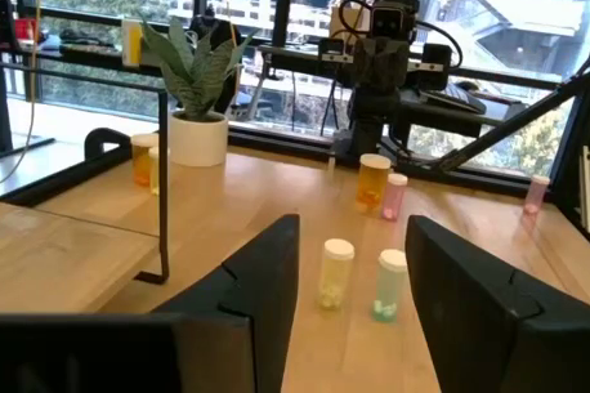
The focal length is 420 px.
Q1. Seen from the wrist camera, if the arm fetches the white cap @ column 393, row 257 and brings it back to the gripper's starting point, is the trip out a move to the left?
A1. No

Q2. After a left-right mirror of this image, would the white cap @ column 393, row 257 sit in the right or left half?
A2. Left

